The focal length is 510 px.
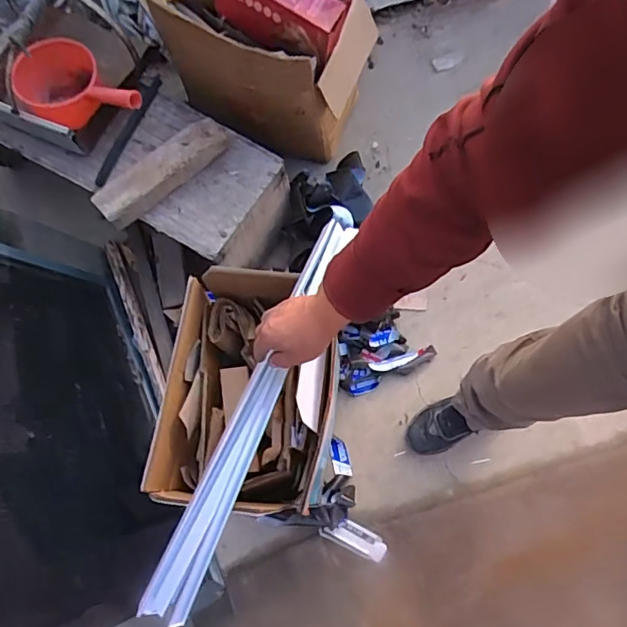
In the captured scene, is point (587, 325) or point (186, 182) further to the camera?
point (186, 182)

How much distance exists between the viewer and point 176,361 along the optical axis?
0.82 metres

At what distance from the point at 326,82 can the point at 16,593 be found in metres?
1.18

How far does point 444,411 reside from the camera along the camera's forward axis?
109.4 centimetres

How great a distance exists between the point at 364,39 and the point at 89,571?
1.26 m

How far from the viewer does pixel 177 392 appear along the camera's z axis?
807 millimetres

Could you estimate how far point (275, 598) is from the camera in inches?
40.44

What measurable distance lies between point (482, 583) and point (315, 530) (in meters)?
0.39

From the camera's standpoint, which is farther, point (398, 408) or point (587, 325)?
point (398, 408)

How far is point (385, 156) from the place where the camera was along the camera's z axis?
4.776 ft

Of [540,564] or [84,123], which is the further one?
[84,123]

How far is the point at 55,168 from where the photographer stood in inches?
47.86

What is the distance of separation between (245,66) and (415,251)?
796mm

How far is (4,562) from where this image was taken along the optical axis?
0.88 m

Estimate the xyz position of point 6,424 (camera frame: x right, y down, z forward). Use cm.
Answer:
(-151.6, 55.6, 245.1)

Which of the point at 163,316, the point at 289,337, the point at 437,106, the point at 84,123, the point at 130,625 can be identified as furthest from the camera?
the point at 437,106

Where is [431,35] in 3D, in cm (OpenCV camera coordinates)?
(33.6, -77.1, 156.7)

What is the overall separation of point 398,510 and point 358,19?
105.1cm

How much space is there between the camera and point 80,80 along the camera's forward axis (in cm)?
129.6

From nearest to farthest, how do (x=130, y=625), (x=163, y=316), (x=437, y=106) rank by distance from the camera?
(x=130, y=625)
(x=163, y=316)
(x=437, y=106)

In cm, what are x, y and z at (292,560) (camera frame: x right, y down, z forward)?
(-4.6, 55.0, 106.4)

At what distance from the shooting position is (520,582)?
1.05 m

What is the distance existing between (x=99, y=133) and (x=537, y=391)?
3.821 feet
